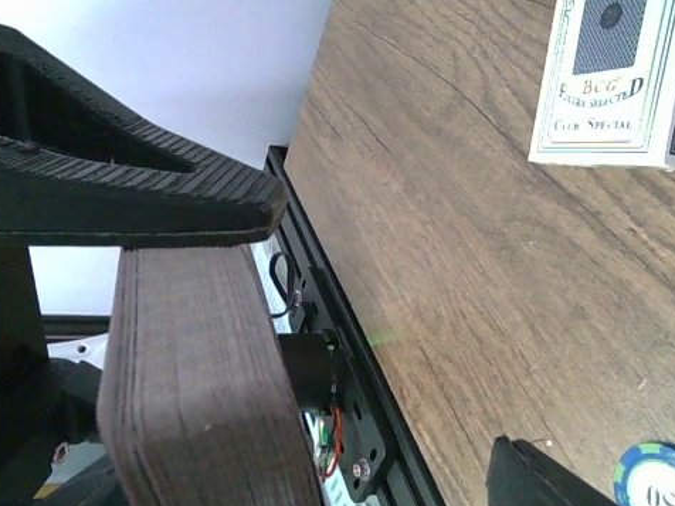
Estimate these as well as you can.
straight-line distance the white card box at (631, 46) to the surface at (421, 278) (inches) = 7
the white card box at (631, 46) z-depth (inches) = 8
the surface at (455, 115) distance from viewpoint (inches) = 13
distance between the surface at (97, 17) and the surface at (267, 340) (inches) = 22
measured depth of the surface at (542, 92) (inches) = 10
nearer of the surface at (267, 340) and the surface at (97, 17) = surface at (267, 340)
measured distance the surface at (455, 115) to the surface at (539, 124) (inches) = 4
